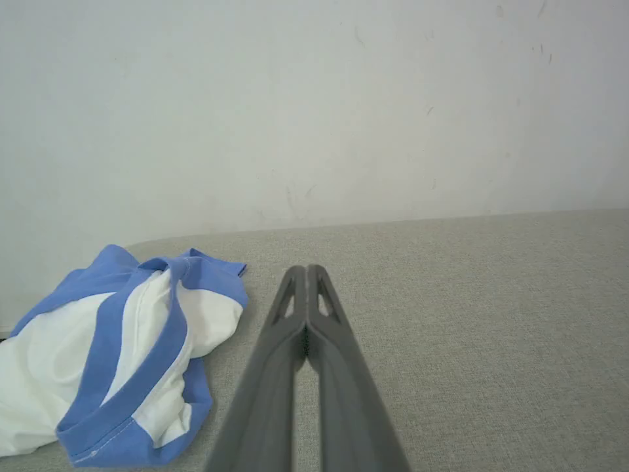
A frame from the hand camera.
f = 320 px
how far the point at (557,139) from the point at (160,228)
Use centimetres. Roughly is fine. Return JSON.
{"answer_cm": 73}
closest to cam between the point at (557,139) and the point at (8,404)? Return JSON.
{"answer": "point at (8,404)"}
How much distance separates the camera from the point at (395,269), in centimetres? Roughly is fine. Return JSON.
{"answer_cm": 35}
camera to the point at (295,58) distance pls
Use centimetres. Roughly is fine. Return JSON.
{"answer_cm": 46}
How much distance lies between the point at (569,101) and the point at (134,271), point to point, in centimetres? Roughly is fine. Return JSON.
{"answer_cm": 66}
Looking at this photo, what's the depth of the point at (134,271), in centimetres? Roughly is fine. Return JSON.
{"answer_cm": 27}
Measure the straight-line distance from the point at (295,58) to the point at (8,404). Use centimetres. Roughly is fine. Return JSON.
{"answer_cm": 48}
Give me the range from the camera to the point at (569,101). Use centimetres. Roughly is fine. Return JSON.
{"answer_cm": 50}
